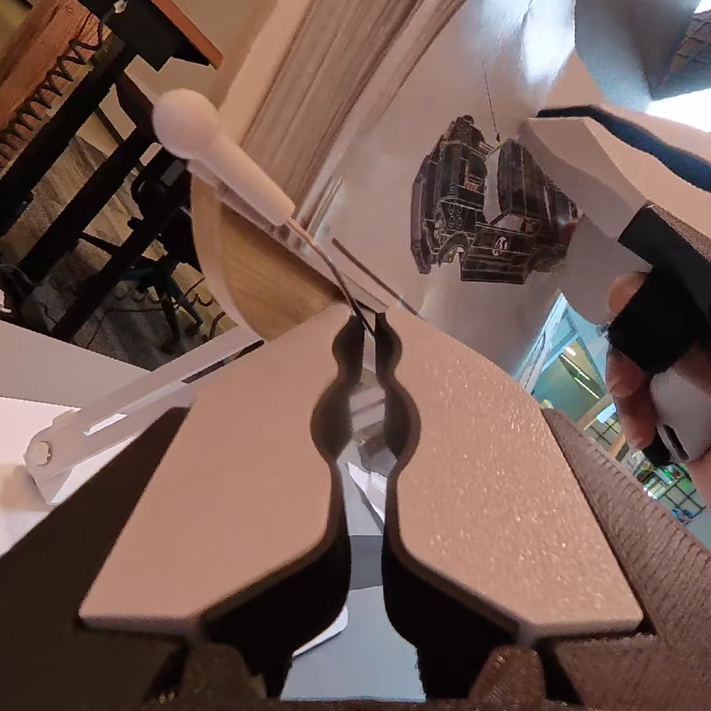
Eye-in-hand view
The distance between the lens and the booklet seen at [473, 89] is 150 mm.
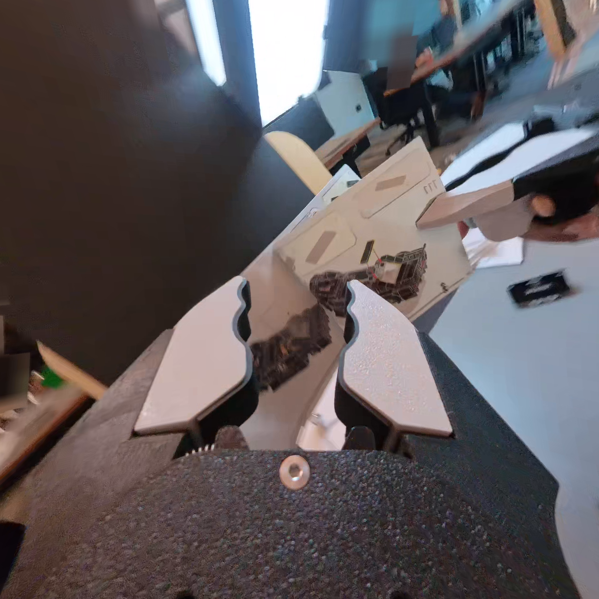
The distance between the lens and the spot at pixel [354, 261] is 205 mm.
